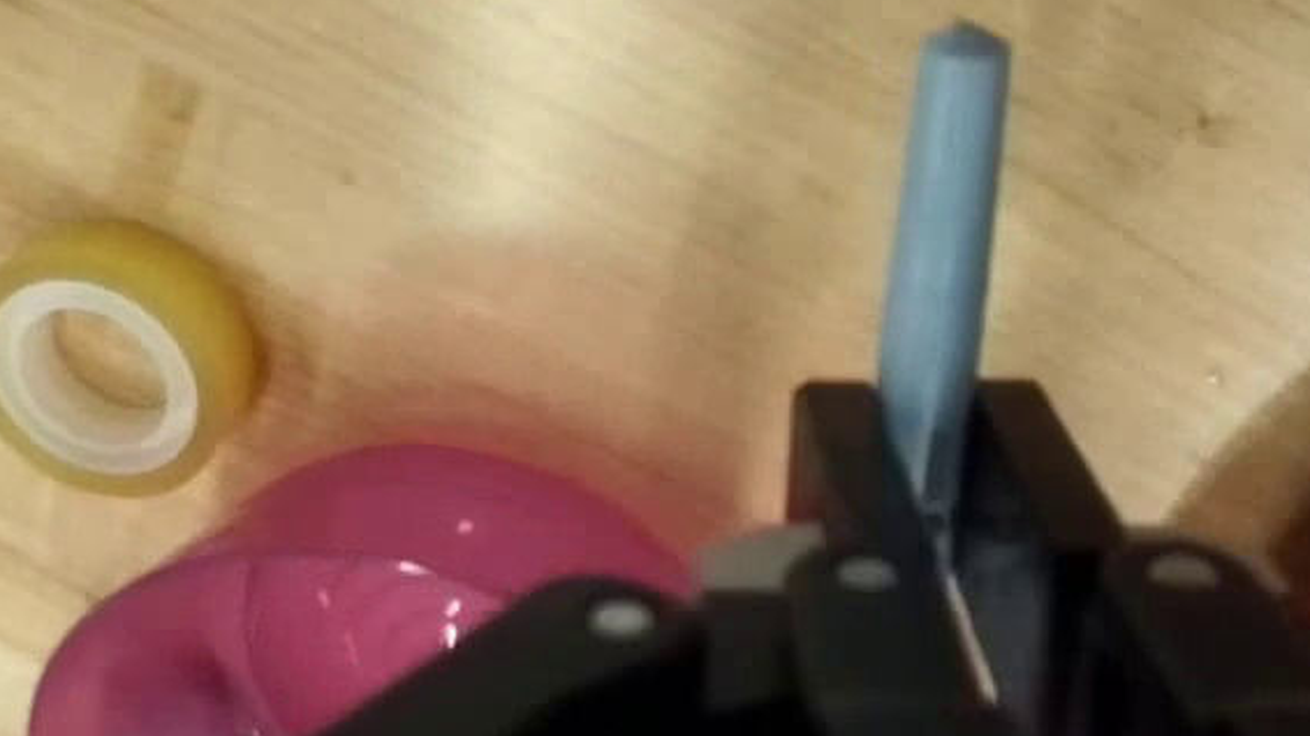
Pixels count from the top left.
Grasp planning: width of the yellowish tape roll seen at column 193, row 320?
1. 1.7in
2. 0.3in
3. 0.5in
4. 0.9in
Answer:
1
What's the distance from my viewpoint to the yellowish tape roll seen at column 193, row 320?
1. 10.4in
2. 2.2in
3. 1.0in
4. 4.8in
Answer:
1
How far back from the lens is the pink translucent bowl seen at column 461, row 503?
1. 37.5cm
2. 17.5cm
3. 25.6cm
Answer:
3
